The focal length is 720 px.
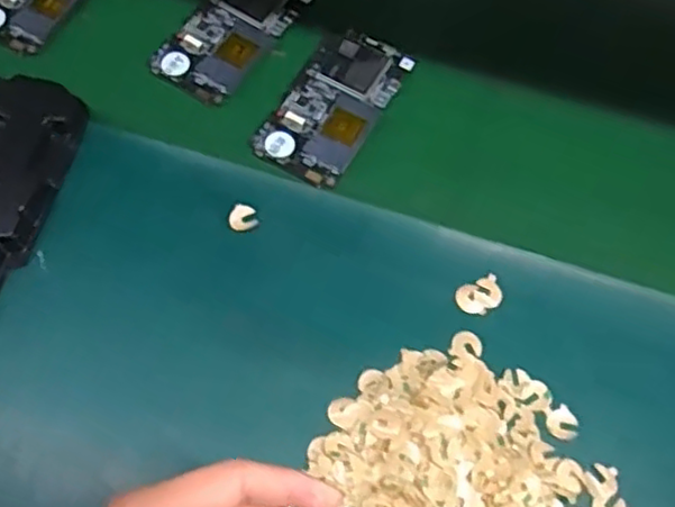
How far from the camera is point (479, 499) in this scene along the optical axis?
1.299 feet

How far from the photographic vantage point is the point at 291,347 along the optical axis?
0.432 m

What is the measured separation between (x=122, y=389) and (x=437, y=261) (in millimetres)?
206

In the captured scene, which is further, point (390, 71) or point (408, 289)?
point (390, 71)

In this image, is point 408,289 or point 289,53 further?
point 289,53

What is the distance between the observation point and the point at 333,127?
50.2 cm

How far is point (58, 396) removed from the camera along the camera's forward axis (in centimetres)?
40.6

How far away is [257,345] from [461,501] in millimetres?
144

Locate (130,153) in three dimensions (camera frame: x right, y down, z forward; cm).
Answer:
(-14.0, -6.7, 47.7)

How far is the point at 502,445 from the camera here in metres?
0.407

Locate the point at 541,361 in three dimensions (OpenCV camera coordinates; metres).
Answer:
(0.119, 0.065, 0.440)

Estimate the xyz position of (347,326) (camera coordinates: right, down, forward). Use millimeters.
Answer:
(5, 45, 436)

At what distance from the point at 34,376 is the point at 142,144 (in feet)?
0.557

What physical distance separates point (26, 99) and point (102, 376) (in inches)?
7.77

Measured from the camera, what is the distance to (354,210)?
0.464m

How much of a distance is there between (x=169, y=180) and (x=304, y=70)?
0.423 feet

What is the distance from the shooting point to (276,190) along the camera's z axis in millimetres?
476

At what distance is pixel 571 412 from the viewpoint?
0.429m

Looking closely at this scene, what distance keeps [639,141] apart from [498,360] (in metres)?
0.198

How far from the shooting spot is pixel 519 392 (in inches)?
16.84
